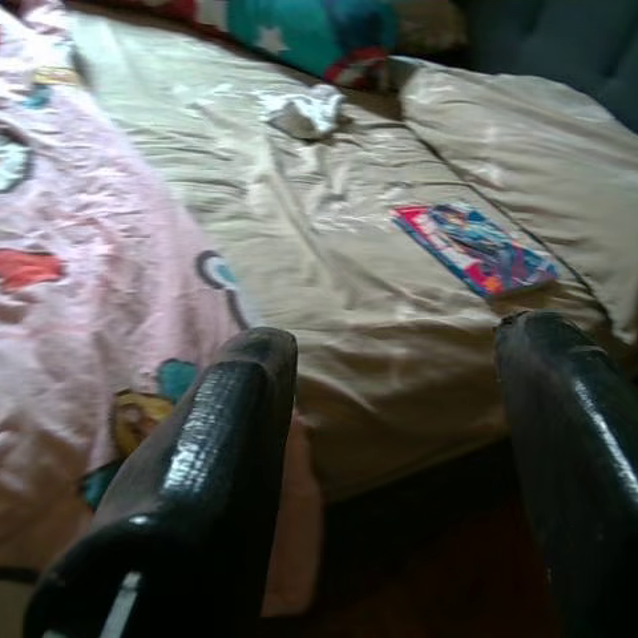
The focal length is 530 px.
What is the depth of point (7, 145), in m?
0.64
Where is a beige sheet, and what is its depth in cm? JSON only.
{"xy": [338, 239], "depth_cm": 70.6}
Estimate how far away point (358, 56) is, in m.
1.06
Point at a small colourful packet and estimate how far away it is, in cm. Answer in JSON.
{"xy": [477, 250], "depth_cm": 76.7}
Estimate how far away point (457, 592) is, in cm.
83.8
